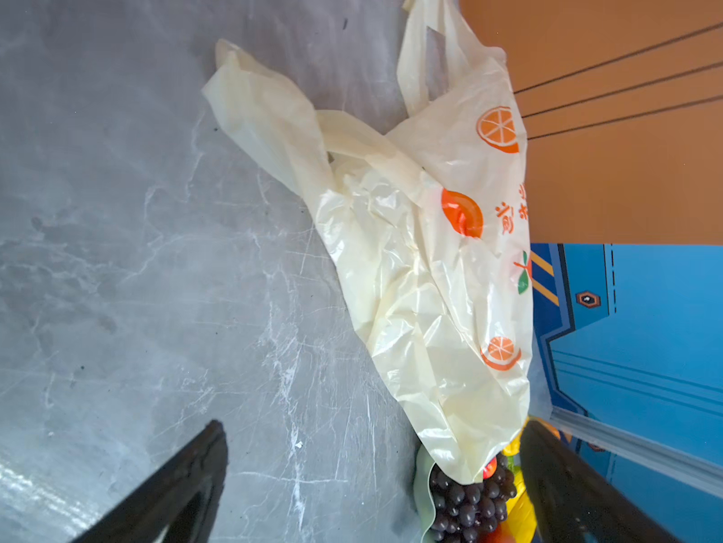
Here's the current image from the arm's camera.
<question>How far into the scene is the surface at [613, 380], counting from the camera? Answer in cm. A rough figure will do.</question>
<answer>About 70 cm.</answer>
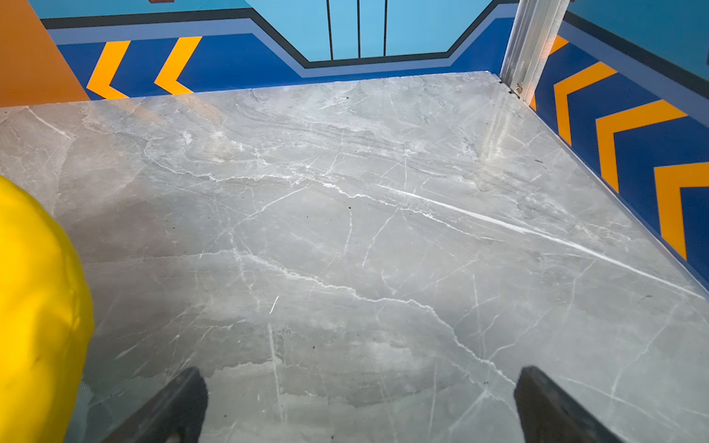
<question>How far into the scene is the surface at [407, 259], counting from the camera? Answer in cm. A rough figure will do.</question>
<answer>About 22 cm.</answer>
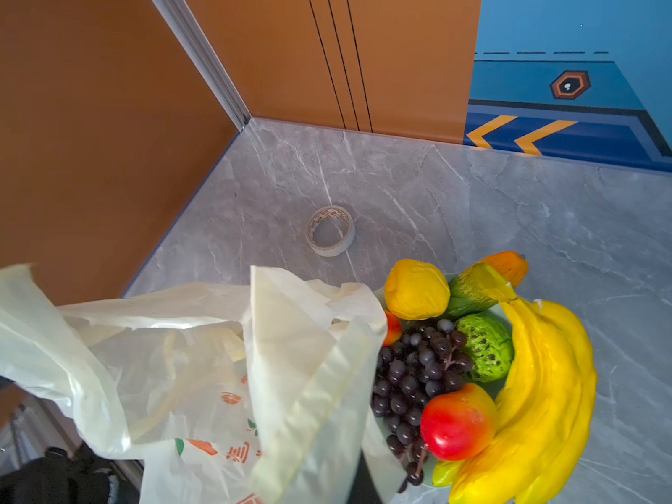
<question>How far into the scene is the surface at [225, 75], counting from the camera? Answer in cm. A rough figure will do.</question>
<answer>About 73 cm.</answer>
